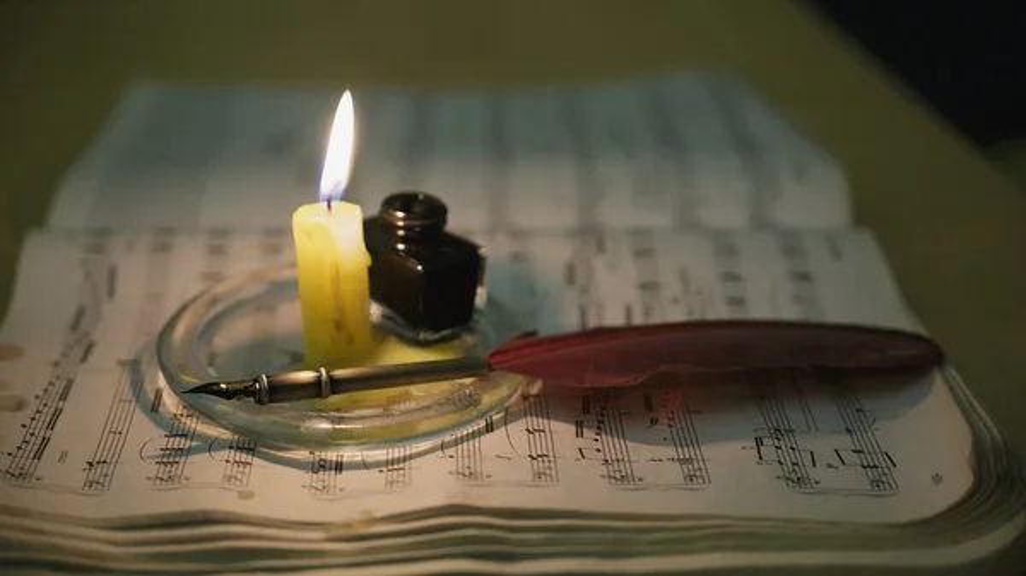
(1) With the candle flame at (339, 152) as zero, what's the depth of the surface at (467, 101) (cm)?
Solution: 22.7
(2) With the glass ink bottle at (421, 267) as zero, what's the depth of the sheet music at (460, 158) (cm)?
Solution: 16.1
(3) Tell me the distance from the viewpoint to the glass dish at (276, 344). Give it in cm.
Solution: 50.0
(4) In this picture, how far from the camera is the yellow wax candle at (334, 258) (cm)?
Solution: 45.8
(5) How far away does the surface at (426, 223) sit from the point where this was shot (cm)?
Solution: 48.0
